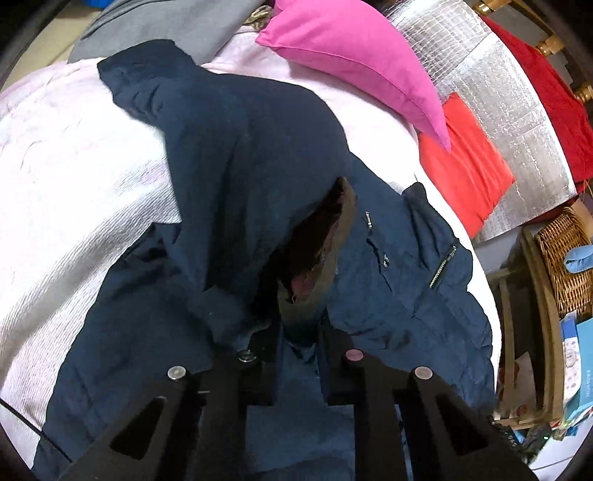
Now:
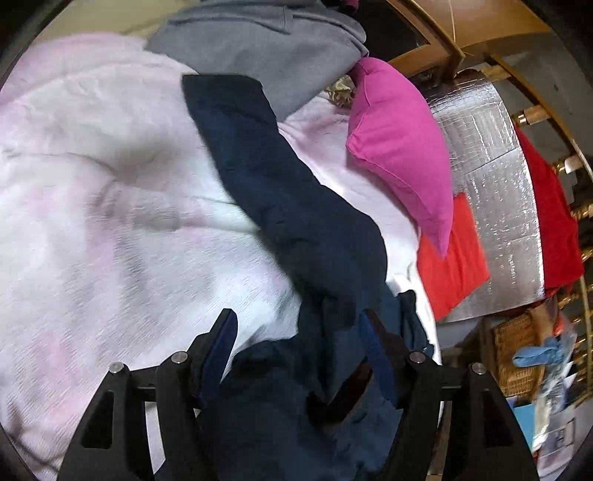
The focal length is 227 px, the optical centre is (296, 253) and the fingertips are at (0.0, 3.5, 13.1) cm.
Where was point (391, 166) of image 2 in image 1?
[321, 45]
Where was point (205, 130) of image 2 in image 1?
[113, 87]
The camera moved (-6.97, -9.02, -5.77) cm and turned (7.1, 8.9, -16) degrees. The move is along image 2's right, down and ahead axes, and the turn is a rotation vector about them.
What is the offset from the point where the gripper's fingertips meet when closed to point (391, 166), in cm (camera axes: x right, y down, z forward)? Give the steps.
In image 1: (321, 45)
Lens distortion: too large to triangulate
Estimated depth ≈ 27.8 cm
Right of the camera ≈ 13.2 cm
Down from the camera ≈ -12.0 cm
Offset = (right, down, depth) − fingertips = (13.2, -12.0, 27.8) − (0.0, 3.5, 13.1) = (13.2, -15.5, 14.7) cm
Between the fingers? no
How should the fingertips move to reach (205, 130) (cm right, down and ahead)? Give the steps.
In image 1: (113, 87)
Lens distortion: too large to triangulate
Estimated depth ≈ 17.4 cm
Right of the camera ≈ -8.3 cm
Down from the camera ≈ -11.3 cm
Offset = (right, down, depth) − fingertips = (-8.3, -11.3, 17.4) − (0.0, 3.5, 13.1) = (-8.3, -14.8, 4.3) cm
Between the fingers? no
